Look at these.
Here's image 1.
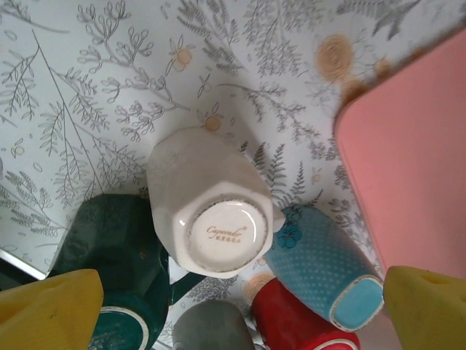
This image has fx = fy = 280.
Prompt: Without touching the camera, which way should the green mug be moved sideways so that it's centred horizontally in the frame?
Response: right

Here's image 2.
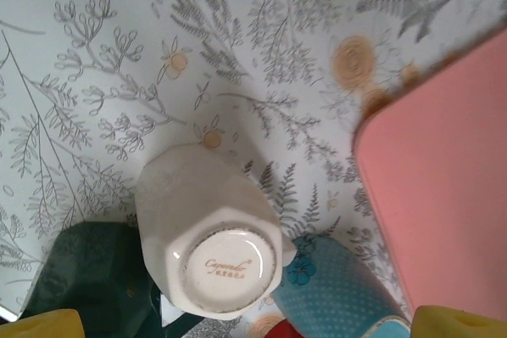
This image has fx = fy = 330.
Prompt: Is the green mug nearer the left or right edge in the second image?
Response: left

